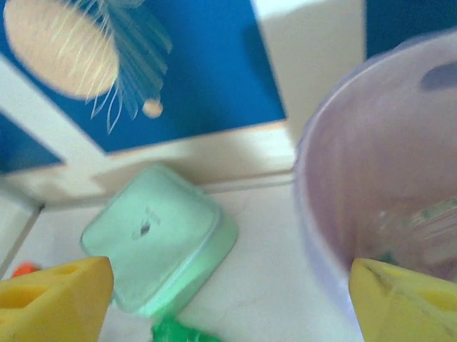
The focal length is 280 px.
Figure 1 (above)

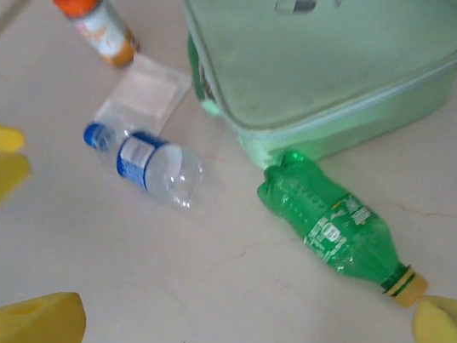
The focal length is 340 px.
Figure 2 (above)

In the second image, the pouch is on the right.
